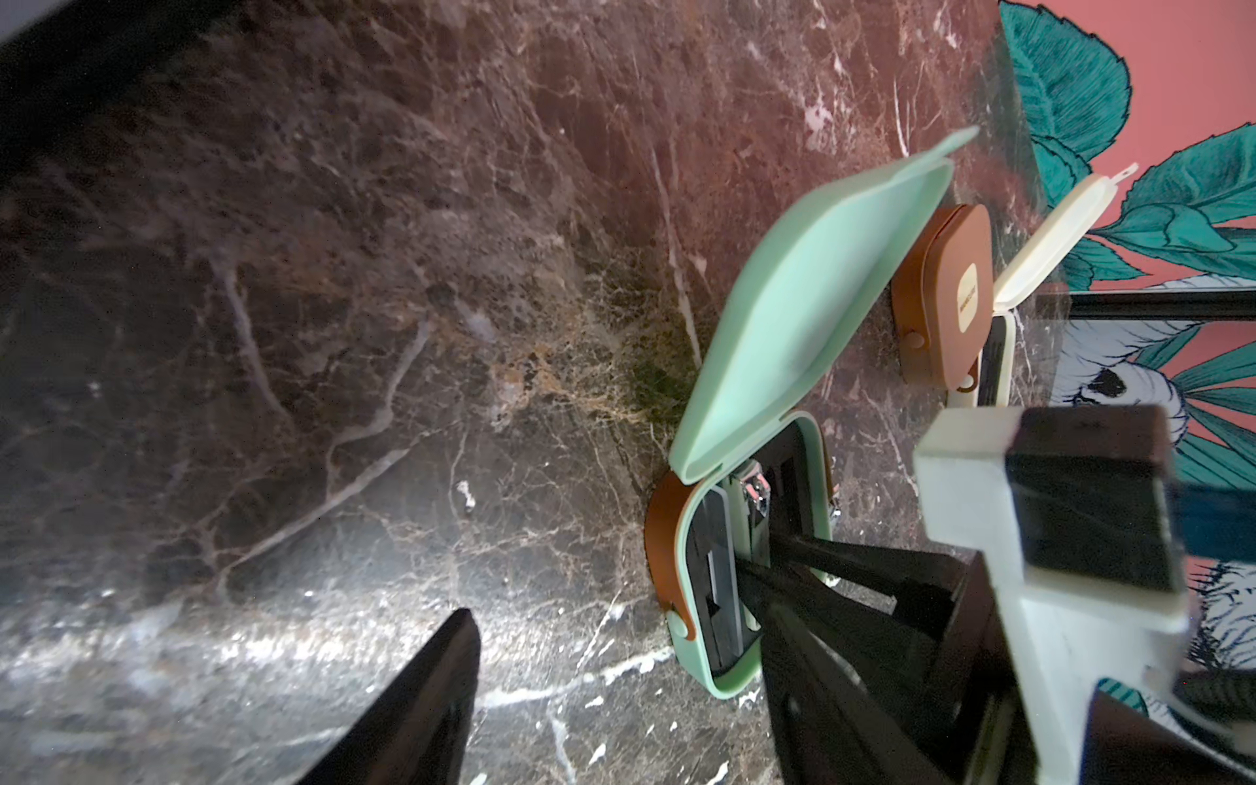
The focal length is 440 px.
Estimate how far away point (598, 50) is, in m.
0.15
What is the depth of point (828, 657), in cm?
7.7
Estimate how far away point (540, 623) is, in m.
0.16
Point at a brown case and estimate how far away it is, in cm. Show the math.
Location: (944, 279)
Endpoints: (942, 208), (942, 386)
Size in the image = 386 - 208 = 178 px
True size ≈ 11.8 cm
Depth = focal length * true size / size in the image = 440 * 11.8 / 178 = 29.2 cm
